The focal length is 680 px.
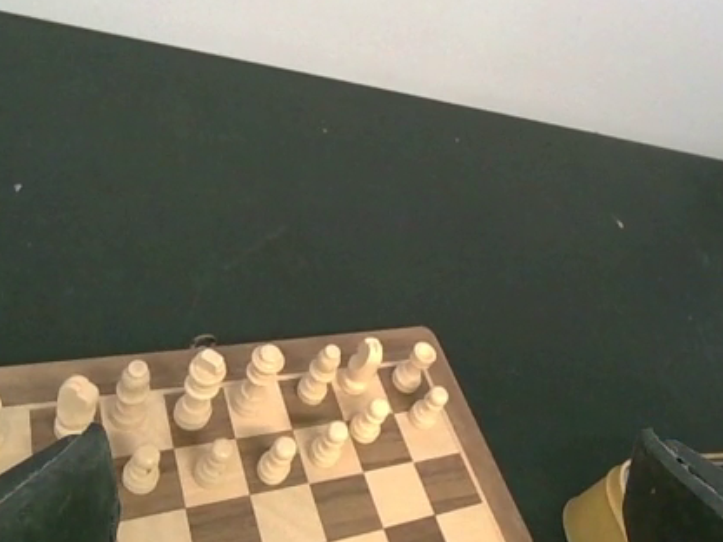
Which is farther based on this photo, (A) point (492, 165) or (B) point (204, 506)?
(A) point (492, 165)

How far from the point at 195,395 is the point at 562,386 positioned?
27.4 centimetres

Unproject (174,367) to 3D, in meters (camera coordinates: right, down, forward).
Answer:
(-0.097, 0.050, 0.359)

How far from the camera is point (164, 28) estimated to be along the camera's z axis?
23.38 inches

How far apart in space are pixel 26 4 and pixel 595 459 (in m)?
0.563

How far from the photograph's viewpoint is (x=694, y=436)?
1.631ft

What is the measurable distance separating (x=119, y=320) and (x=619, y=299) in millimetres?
399

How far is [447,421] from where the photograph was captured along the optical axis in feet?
1.302

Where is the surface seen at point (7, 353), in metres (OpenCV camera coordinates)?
(-0.183, 0.043, 0.355)

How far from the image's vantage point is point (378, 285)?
1.578 feet

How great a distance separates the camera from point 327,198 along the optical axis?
1.714 ft

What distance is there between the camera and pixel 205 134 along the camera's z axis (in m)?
0.524

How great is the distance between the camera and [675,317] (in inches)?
23.05

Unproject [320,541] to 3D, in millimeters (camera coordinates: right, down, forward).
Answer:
(-19, 127, 326)

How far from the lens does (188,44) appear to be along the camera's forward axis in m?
0.610

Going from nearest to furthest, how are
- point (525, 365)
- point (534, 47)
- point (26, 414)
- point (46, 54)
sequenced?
point (26, 414) < point (525, 365) < point (46, 54) < point (534, 47)

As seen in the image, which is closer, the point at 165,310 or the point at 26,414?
the point at 26,414

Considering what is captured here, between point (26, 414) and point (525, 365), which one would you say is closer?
point (26, 414)

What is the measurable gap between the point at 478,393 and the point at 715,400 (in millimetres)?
217

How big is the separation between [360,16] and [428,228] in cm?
22.4

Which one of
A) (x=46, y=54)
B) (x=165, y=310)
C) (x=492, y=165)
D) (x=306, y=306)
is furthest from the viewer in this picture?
(x=492, y=165)

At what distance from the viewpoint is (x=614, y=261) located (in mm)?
605

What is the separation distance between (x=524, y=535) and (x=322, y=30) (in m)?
0.465
